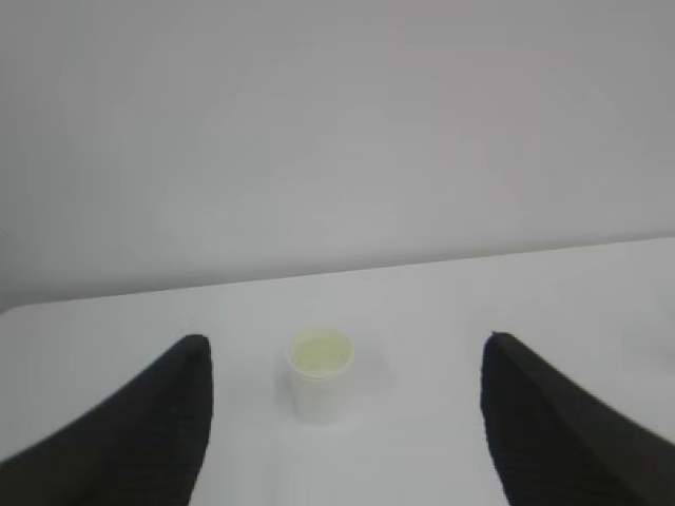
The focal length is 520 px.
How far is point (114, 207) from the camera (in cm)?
66.2
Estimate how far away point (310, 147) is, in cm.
64.4
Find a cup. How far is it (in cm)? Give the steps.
Position in the image: (320, 352)
Opposite edges: (320, 326), (320, 424)
Span in pixels = 424 − 326 = 98 px
True span ≈ 10.0 cm
Depth = focal length × true span / span in pixels = 520 × 10.0 / 98 = 53.1 cm
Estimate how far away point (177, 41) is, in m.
0.542
